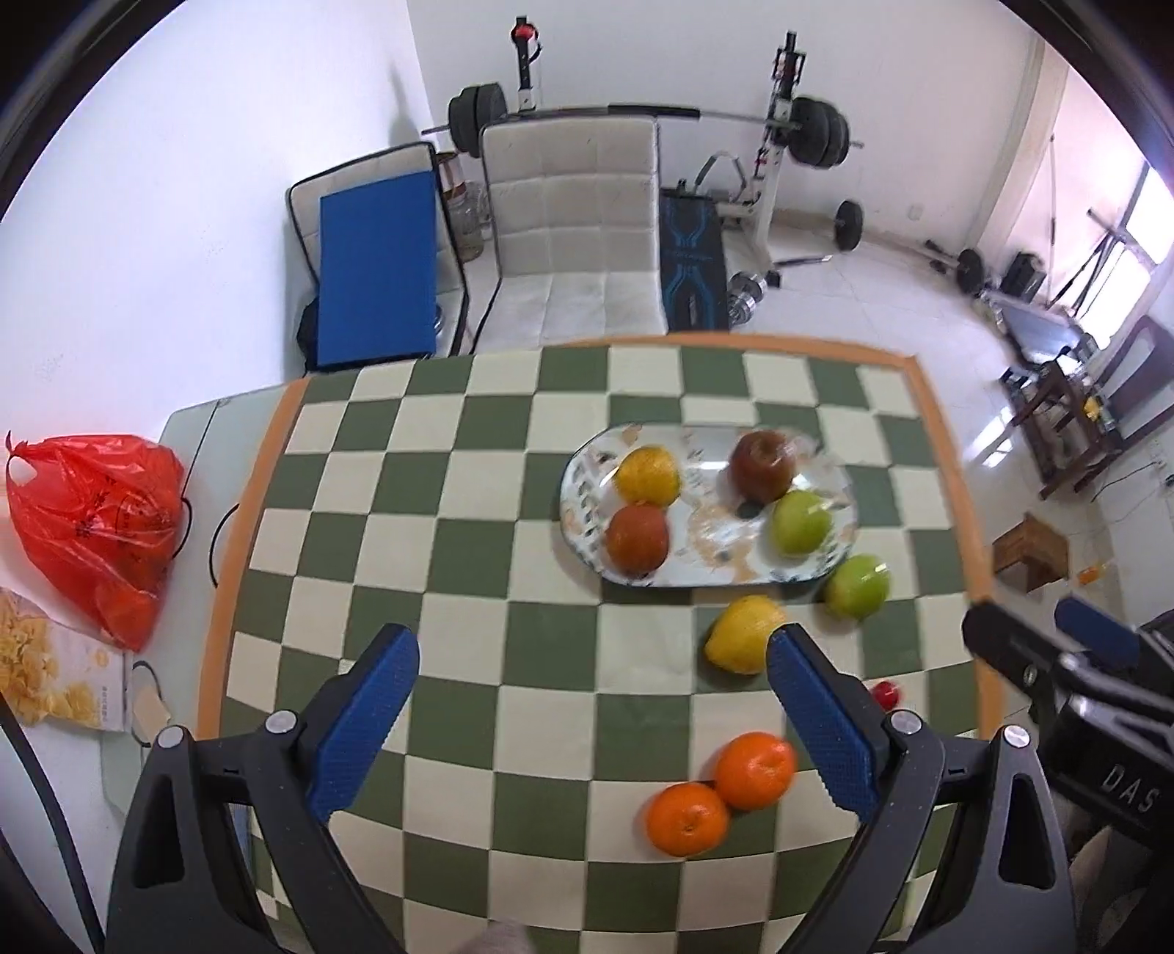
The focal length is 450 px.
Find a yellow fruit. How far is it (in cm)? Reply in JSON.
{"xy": [646, 474], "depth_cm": 36.2}
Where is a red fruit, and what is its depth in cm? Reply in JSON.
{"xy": [637, 539], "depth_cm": 33.9}
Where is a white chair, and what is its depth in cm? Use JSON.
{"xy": [580, 228], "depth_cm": 93.5}
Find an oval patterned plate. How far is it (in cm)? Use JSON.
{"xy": [701, 518], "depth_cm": 39.9}
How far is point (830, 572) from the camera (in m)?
0.375
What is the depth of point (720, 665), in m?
0.328
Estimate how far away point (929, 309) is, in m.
1.609
